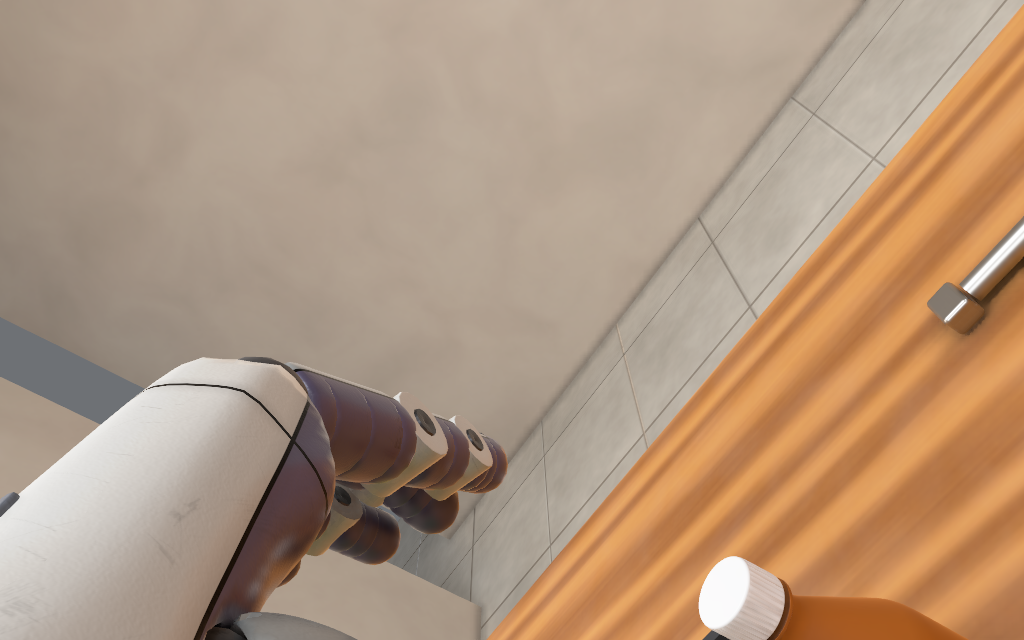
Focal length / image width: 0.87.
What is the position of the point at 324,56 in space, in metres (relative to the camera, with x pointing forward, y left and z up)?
(2.917, 0.609, 0.856)

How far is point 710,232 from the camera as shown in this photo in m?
3.009

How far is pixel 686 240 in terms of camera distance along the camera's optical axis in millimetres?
3159

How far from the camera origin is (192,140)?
9.953 feet

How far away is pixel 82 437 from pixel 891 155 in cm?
240.6

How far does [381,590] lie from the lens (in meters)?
2.894

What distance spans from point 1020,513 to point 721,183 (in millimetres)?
2818

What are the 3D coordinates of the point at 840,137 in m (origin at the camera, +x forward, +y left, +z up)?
(2.539, -0.929, 0.516)

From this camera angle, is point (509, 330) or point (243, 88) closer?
point (243, 88)

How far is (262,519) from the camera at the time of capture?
0.110 metres

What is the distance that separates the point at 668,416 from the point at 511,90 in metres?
1.192

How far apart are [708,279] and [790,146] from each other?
483 millimetres

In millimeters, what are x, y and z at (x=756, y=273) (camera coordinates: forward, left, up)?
(2569, -700, 133)

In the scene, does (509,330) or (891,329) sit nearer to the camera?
(891,329)

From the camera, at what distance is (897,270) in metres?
0.568

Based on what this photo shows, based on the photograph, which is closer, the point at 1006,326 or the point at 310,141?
the point at 1006,326

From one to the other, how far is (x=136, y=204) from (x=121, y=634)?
10.935ft

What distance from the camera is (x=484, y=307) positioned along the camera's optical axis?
3.315m

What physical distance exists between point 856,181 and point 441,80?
1.355 meters

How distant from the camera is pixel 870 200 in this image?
2.091ft

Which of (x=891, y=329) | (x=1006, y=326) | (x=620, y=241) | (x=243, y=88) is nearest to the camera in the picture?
(x=1006, y=326)

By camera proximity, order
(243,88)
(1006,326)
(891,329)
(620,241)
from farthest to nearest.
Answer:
(620,241) → (243,88) → (891,329) → (1006,326)

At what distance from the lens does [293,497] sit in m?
0.118
